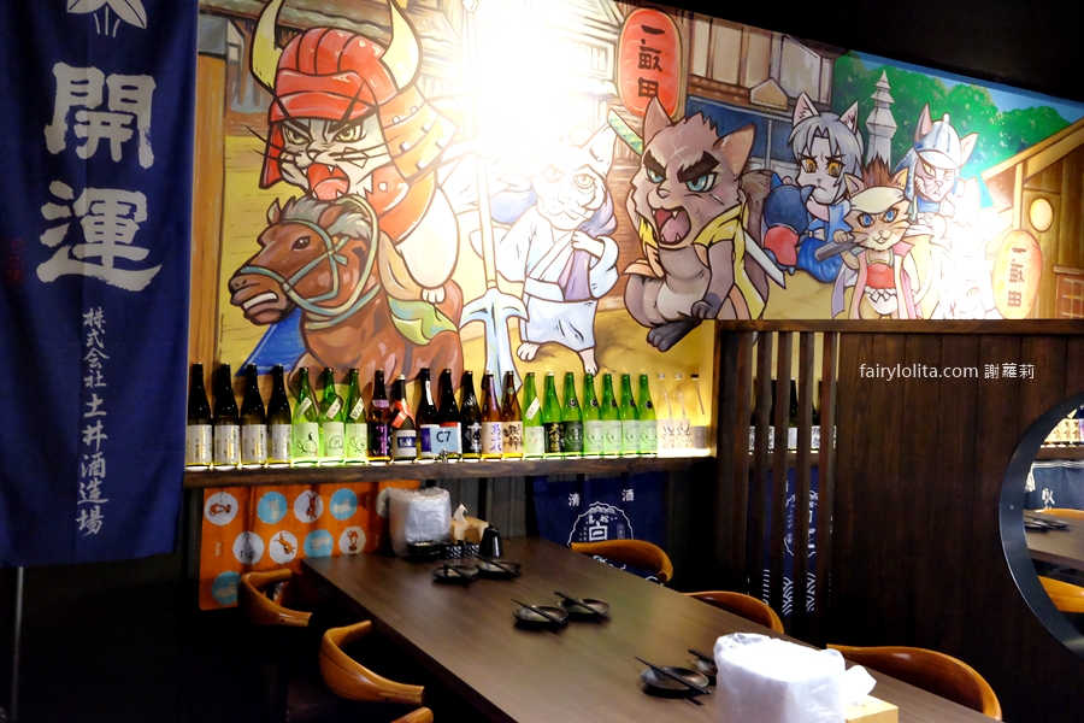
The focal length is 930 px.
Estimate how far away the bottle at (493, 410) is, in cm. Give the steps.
Opposite edges: (490, 372), (492, 458)
Real span ≈ 29.5 cm
Span in the image = √((492 - 490)² + (458 - 372)²) = 86 px
Depth = focal length × real span / span in the image = 930 × 29.5 / 86 = 319.0 cm
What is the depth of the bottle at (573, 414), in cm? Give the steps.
Opposite edges: (569, 371), (573, 456)
Real span ≈ 30.5 cm
Span in the image = √((573 - 569)² + (456 - 371)²) = 85 px
Depth = focal length × real span / span in the image = 930 × 30.5 / 85 = 333.7 cm
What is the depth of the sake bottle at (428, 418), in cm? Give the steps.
Opposite edges: (426, 368), (426, 458)
Real span ≈ 29.9 cm
Span in the image = 458 - 368 = 90 px
Depth = focal length × real span / span in the image = 930 × 29.9 / 90 = 309.0 cm
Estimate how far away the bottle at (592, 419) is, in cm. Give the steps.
Opposite edges: (590, 373), (593, 455)
Real span ≈ 29.7 cm
Span in the image = √((593 - 590)² + (455 - 373)²) = 82 px
Depth = focal length × real span / span in the image = 930 × 29.7 / 82 = 336.8 cm
